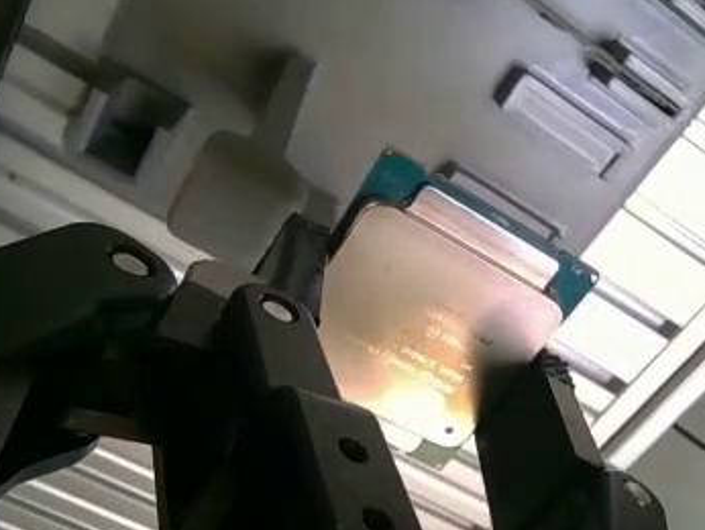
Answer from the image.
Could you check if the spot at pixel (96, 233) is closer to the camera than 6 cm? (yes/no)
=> no
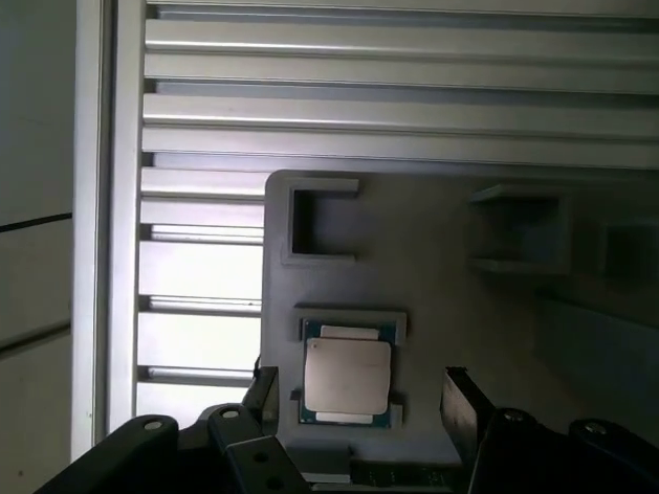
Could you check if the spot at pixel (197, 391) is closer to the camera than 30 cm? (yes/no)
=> yes
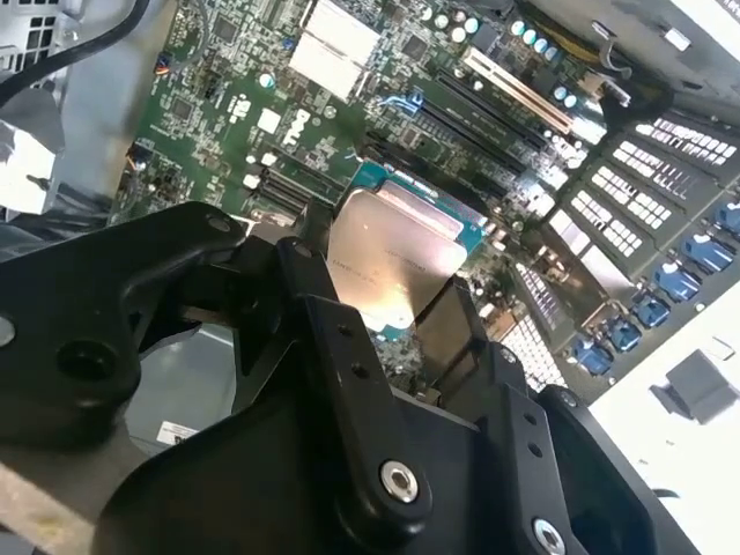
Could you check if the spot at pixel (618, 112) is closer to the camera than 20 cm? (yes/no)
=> no
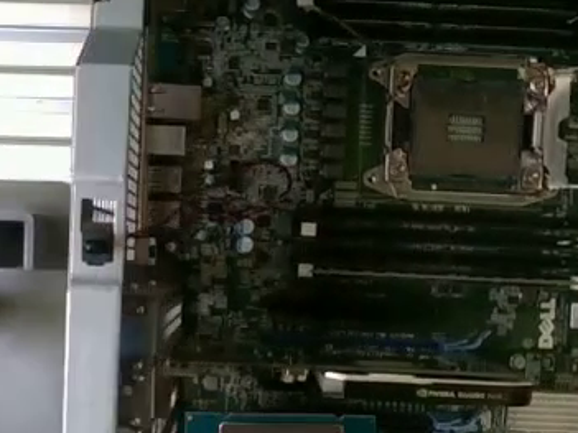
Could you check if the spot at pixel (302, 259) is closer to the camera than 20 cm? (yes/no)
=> no
